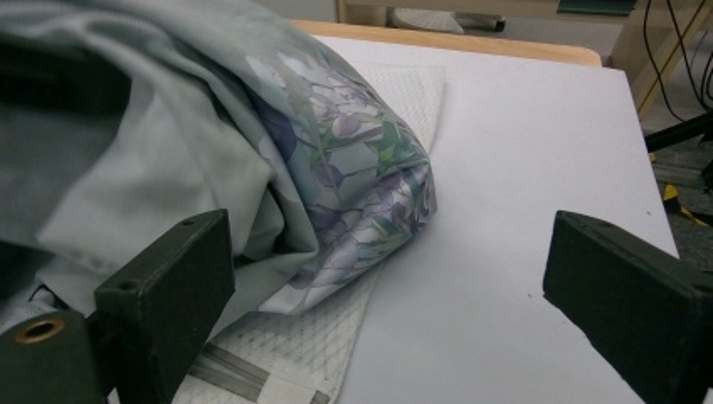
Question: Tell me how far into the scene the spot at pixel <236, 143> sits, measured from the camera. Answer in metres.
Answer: The depth is 0.152m.

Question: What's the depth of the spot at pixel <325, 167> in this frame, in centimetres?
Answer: 17.0cm.

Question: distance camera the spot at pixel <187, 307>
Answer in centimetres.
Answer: Approximately 7.4cm.

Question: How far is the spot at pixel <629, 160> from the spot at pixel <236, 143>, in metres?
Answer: Straight line: 0.272m.

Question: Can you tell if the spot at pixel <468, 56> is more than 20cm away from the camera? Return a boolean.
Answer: true

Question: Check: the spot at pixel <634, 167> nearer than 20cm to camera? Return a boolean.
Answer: false

